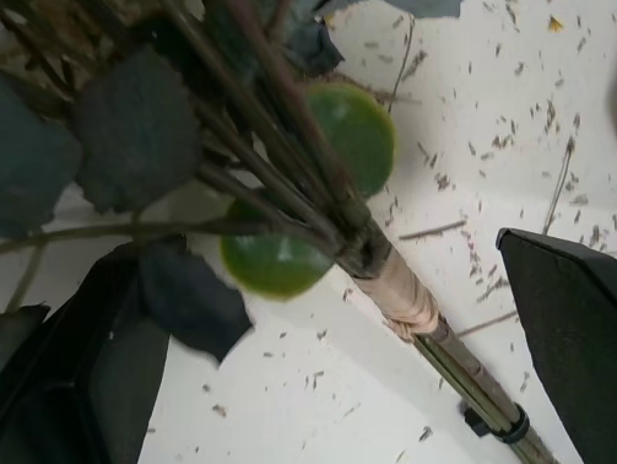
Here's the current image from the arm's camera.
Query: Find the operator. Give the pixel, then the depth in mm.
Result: can't see any operator
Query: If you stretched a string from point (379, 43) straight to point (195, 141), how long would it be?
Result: roughly 66 mm
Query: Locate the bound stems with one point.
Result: (393, 281)
